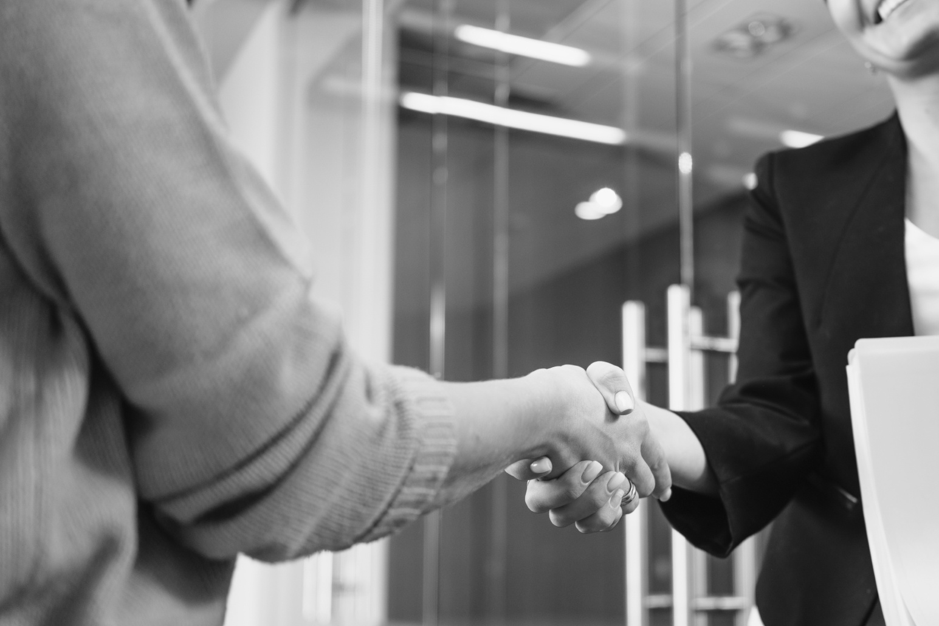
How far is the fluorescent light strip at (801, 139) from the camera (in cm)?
205.3
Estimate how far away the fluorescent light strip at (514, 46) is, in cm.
301.8
